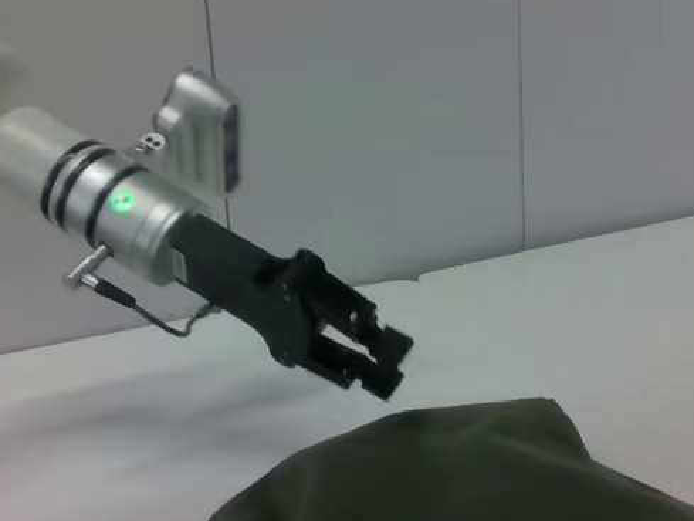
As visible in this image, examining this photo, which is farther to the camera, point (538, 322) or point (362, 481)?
point (538, 322)

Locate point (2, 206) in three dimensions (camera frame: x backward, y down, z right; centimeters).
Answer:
(-80.7, -5.1, -32.3)

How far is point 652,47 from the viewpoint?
1110 mm

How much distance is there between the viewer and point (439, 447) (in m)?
0.508

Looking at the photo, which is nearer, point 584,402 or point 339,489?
point 339,489

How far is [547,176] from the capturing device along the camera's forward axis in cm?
108.3

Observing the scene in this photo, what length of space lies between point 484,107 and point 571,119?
131mm

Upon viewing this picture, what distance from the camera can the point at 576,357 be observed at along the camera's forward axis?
0.695m

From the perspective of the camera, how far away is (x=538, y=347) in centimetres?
72.7

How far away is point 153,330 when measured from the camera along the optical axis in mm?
873

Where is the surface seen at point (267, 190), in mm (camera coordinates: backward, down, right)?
(-929, -76, -86)

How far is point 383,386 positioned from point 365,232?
46.2 cm

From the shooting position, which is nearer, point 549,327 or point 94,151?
point 94,151

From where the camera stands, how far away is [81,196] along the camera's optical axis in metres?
0.531

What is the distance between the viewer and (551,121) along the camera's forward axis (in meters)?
1.069

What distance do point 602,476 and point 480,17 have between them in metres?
0.651

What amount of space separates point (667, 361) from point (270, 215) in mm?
444
